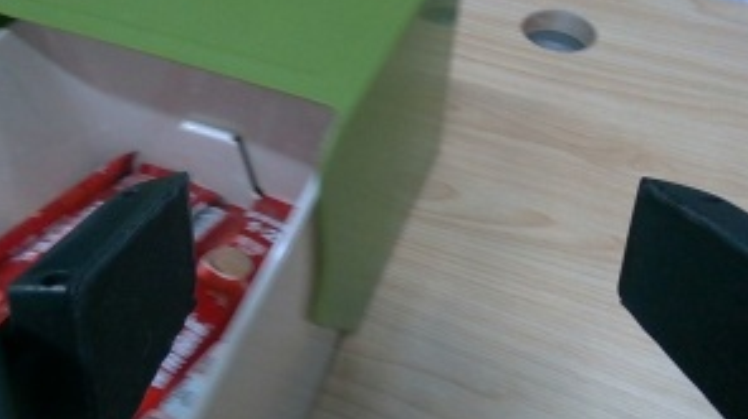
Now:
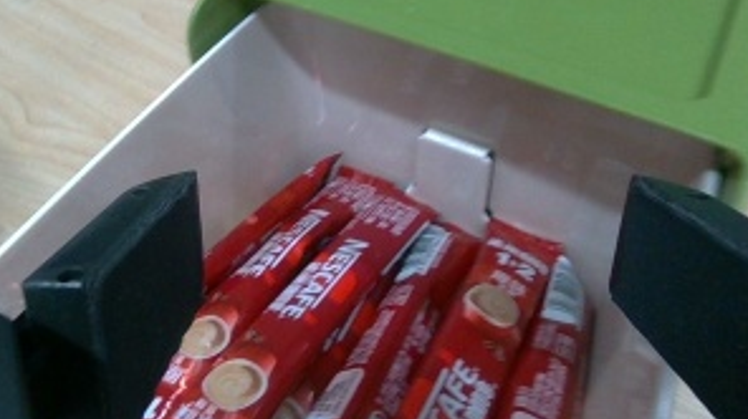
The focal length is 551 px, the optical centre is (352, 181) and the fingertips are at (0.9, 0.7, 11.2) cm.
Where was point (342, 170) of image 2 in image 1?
[142, 167]
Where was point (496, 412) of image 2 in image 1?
[204, 345]
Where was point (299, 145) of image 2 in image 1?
[92, 146]
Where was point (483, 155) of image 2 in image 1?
[233, 139]
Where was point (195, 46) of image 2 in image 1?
out of view
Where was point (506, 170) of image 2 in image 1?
[258, 152]
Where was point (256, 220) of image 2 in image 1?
[41, 214]
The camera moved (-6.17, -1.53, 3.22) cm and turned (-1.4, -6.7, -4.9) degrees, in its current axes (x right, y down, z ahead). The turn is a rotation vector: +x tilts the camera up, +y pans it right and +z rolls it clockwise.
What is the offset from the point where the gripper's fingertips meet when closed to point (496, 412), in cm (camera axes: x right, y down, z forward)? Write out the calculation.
In image 1: (204, 345)
Lens distortion: small
With the camera's turn undone = (204, 345) rotated by (1.4, 6.7, 4.9) degrees = (260, 316)
Disparity in x = 260 - 496 = -236 px
Pixels from centre = 260 - 352 = -92 px
Depth = (focal length * move right - pixels from centre * move ahead) / disparity = (551 * (-6.17) - (-92) * 3.22) / (-236) = (-3399.67 - (-296.24)) / (-236) = -3103.43 / (-236) = 13.2 cm
Right of the camera = (x - centre x) * depth / focal length = (496 - 352) * 13.2 / 551 = 3.4 cm
Down from the camera = (y - centre y) * depth / focal length = (412 - 181) * 13.2 / 551 = 5.5 cm
From the fingertips = (right, down, depth) - fingertips = (3.4, 5.5, 13.2) - (0.9, 0.7, 11.2) = (2.5, 4.8, 2.0) cm
Would closing now pinch that exact spot? no
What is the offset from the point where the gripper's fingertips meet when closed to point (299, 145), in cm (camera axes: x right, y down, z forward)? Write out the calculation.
In image 1: (92, 146)
Lens distortion: small
With the camera's turn undone = (92, 146) rotated by (1.4, 6.7, 4.9) degrees = (171, 116)
Disparity in x = 171 - 299 = -128 px
Pixels from centre = 171 - 352 = -181 px
Depth = (focal length * move right - pixels from centre * move ahead) / disparity = (551 * (-6.17) - (-181) * 3.22) / (-128) = (-3399.67 - (-582.82)) / (-128) = -2816.85 / (-128) = 22.0 cm
Right of the camera = (x - centre x) * depth / focal length = (299 - 352) * 22.0 / 551 = -2.1 cm
Down from the camera = (y - centre y) * depth / focal length = (145 - 181) * 22.0 / 551 = -1.4 cm
From the fingertips = (right, down, depth) - fingertips = (-2.1, -1.4, 22.0) - (0.9, 0.7, 11.2) = (-3.0, -2.1, 10.8) cm
Would closing now pinch that exact spot? no
